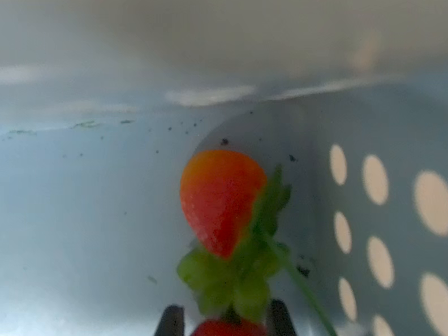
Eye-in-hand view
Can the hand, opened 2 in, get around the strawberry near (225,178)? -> Yep
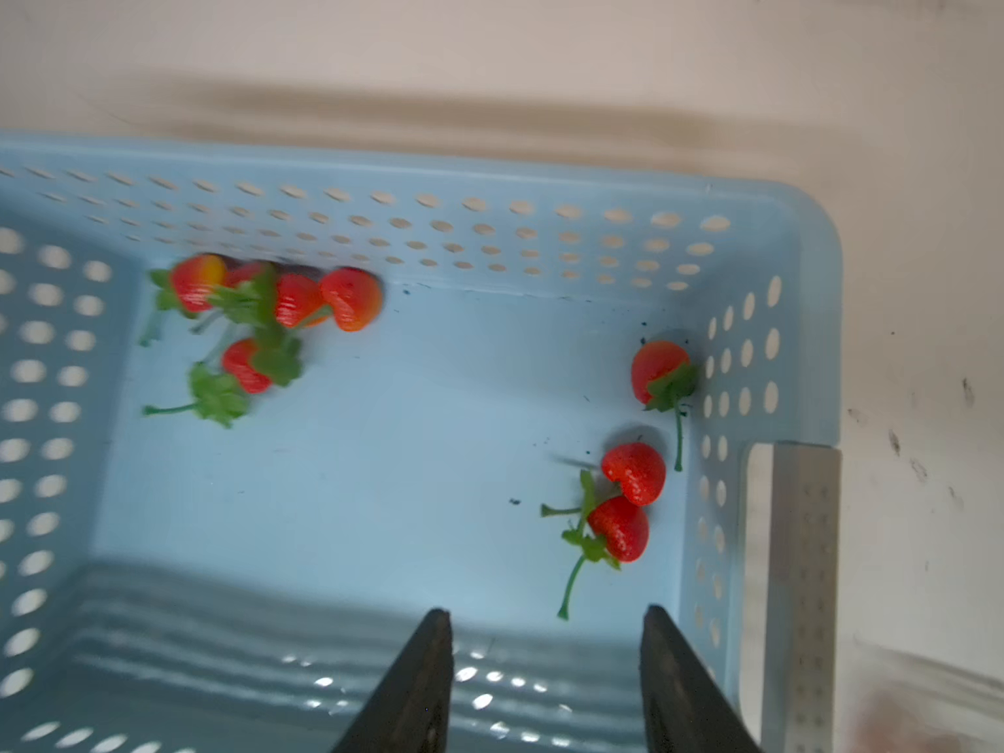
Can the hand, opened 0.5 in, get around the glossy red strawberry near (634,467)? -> Nope
